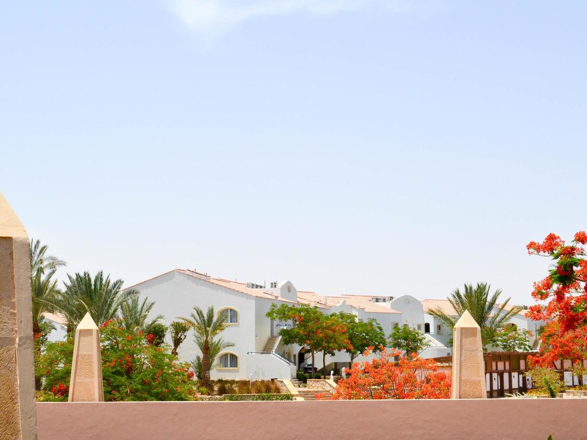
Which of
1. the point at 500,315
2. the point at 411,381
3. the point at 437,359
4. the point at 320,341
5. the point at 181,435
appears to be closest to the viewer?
the point at 181,435

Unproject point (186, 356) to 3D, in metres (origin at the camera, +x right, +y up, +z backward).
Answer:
(-7.27, -9.24, -48.06)

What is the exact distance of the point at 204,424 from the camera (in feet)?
42.5

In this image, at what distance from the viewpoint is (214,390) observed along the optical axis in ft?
131

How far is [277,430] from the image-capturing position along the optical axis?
1303 cm

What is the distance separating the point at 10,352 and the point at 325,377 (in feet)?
153

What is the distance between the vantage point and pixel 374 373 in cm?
1843

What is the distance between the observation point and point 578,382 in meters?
36.3

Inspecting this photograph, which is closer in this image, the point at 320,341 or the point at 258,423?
the point at 258,423

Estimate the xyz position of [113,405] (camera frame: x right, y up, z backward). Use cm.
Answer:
(-331, -342, -1299)

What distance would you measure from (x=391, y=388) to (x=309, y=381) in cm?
2683

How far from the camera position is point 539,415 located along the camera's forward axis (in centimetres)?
1349

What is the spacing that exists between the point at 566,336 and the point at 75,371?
1745cm

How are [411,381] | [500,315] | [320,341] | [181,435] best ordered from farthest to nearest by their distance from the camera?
1. [500,315]
2. [320,341]
3. [411,381]
4. [181,435]

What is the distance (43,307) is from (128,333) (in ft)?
60.5

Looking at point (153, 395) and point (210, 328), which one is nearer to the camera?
point (153, 395)

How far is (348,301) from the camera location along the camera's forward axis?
216 ft

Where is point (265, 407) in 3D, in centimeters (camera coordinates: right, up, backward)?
(-51, -343, -1304)

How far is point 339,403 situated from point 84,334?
5385 millimetres

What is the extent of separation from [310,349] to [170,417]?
38665 millimetres

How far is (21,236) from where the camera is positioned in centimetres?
677

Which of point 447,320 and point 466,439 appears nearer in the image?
point 466,439

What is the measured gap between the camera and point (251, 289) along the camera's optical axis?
55373 millimetres
